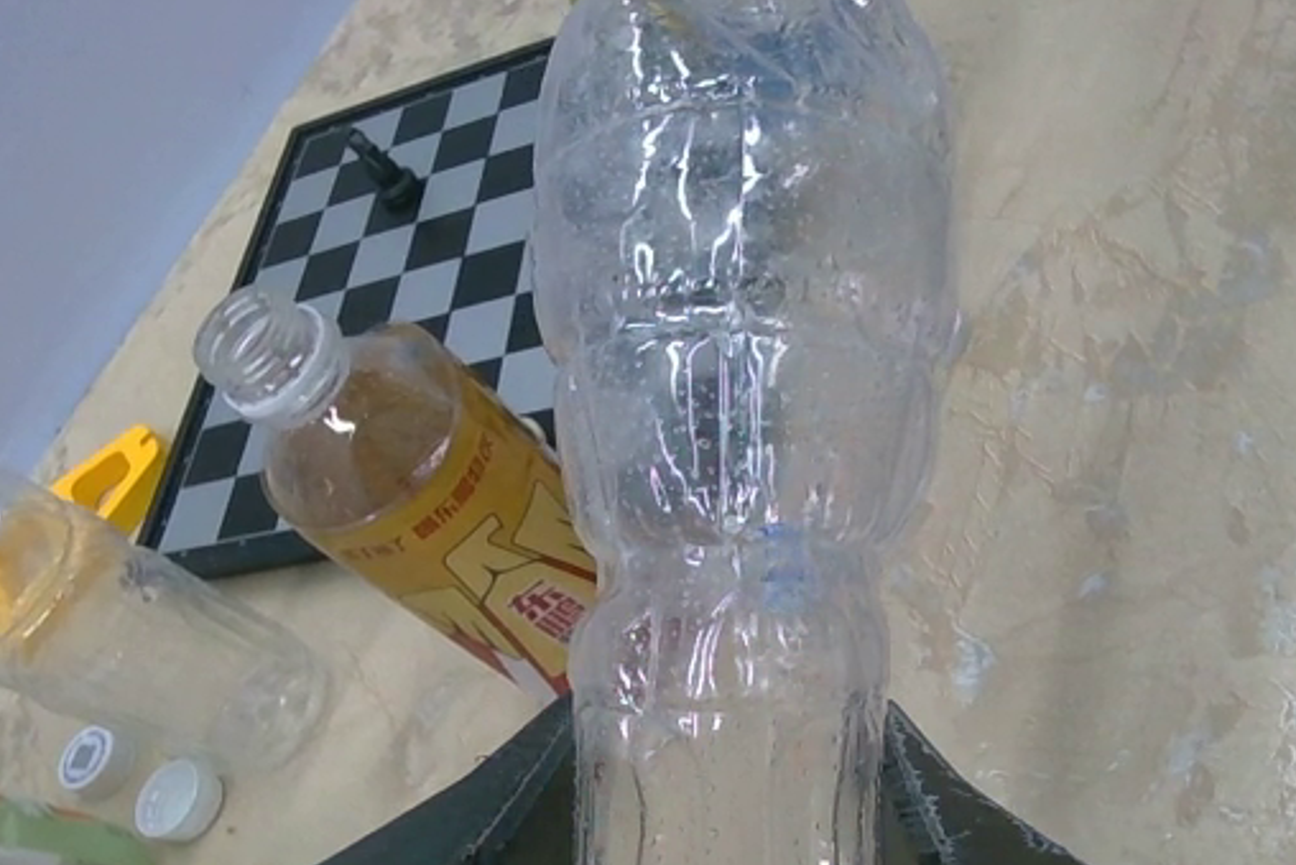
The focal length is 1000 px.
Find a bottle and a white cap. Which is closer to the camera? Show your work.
Bottle: pixel (396, 463), depth ≈ 24.7 cm
White cap: pixel (182, 799), depth ≈ 39.5 cm
Compare the depths: 24.7 < 39.5
Answer: bottle
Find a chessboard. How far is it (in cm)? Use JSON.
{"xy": [442, 264], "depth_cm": 48.8}
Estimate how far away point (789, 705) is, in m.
0.102
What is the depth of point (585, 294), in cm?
11.4
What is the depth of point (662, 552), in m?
0.104
